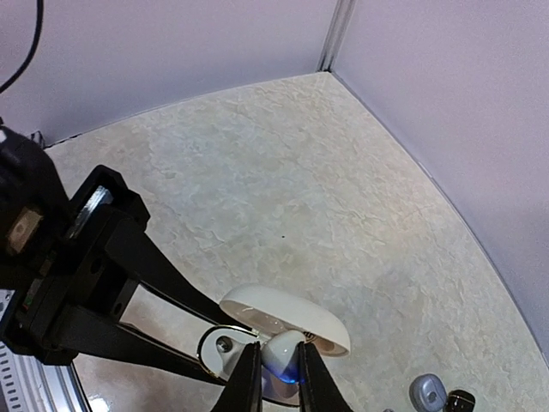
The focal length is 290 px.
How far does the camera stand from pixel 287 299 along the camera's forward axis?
0.325 feet

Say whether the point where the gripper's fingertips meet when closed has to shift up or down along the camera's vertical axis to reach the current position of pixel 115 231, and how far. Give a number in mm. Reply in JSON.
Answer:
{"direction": "up", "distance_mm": 41}

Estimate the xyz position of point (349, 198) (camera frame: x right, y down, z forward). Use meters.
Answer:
(0.127, -0.010, 0.494)

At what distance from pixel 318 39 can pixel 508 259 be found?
0.67 m

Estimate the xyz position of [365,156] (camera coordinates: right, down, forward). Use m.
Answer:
(0.179, -0.095, 0.558)

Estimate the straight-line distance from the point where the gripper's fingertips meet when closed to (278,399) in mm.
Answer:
21

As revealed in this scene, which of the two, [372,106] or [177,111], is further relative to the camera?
[372,106]

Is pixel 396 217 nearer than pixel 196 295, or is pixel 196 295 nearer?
pixel 196 295

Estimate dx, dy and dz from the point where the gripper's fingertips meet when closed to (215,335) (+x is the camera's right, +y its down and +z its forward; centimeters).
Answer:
(-2.4, -0.3, 0.9)

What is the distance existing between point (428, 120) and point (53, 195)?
0.63m

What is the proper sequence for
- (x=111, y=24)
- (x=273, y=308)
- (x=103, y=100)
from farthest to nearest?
1. (x=103, y=100)
2. (x=111, y=24)
3. (x=273, y=308)

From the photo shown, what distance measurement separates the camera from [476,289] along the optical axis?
436 mm

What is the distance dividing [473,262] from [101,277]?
0.58 meters

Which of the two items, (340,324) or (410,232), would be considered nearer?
(340,324)

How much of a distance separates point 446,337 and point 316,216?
297 mm

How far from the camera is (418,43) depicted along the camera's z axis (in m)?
0.48

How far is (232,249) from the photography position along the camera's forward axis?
16.24 inches

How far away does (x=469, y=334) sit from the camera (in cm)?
38.8

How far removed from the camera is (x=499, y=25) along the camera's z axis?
318mm

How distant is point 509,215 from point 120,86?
799 mm

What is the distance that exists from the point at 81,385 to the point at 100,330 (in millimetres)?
310

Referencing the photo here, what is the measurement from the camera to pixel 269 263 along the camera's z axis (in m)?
0.41

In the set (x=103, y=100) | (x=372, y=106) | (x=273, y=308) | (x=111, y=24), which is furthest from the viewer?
(x=372, y=106)

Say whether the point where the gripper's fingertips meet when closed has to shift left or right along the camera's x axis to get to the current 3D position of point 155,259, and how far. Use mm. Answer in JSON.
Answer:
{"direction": "left", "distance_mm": 53}

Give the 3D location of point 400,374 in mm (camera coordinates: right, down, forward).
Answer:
(178, 243, 345)

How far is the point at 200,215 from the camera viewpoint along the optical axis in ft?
1.42

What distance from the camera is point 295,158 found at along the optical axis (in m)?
0.52
